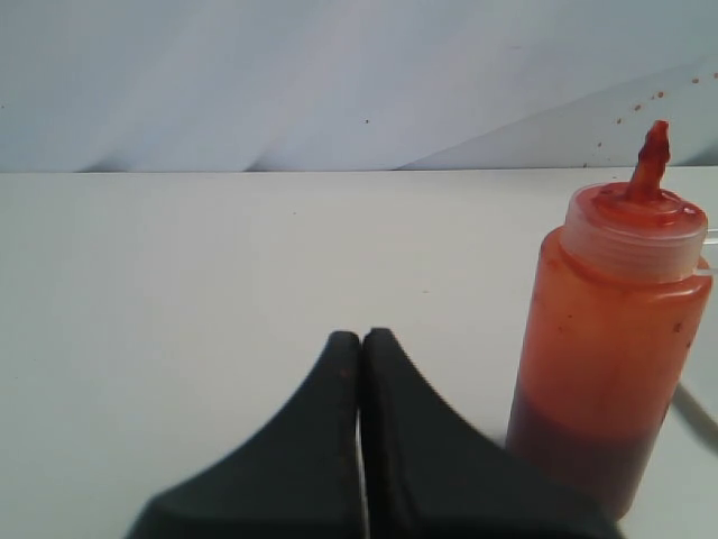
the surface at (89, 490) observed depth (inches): 12.2
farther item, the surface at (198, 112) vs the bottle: surface at (198, 112)
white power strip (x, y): white power strip not visible
